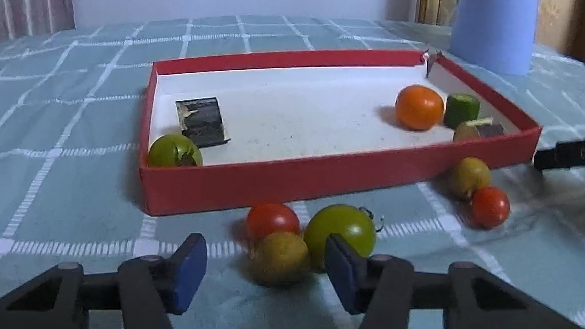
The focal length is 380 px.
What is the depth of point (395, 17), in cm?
112.0
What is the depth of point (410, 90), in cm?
30.8
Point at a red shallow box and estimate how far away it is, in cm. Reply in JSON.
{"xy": [277, 185], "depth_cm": 21.6}
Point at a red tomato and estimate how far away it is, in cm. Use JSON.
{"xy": [490, 207], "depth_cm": 19.8}
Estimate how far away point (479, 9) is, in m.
0.490
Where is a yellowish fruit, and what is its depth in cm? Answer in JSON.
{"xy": [279, 258], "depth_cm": 16.1}
